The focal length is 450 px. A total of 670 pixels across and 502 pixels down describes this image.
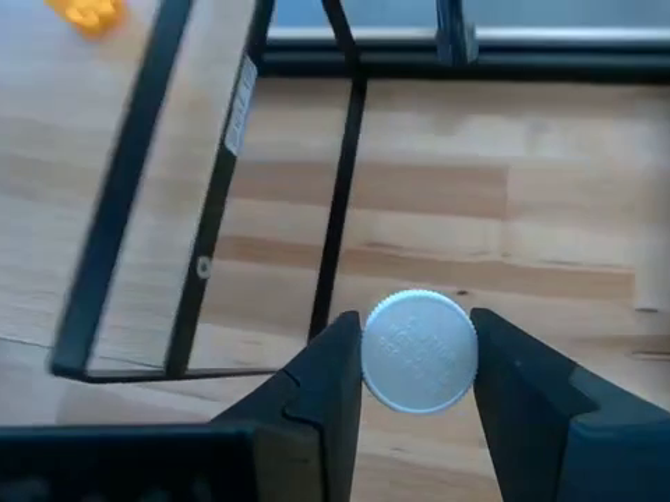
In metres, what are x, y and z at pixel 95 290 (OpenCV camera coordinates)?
(-0.061, 0.010, 0.122)

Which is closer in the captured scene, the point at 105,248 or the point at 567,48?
the point at 105,248

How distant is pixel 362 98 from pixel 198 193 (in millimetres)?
203

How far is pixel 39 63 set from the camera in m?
0.200

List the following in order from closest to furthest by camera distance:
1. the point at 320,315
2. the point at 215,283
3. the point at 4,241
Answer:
the point at 4,241, the point at 320,315, the point at 215,283

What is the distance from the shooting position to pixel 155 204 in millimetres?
165

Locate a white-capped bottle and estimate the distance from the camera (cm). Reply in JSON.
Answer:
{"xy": [419, 350], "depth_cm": 9.7}

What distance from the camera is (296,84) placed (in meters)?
0.347

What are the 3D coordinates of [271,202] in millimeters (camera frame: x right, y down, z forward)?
(-44, -34, 324)

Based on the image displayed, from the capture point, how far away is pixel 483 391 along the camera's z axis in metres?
0.088

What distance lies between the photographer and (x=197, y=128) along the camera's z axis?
16.9 centimetres

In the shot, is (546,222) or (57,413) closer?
(546,222)

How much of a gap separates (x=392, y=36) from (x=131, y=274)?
262 millimetres

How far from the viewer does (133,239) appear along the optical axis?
16.2 centimetres

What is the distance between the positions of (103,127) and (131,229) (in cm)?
4.9

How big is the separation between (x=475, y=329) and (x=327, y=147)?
0.251m

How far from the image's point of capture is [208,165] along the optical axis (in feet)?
0.533

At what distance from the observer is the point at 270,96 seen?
349mm
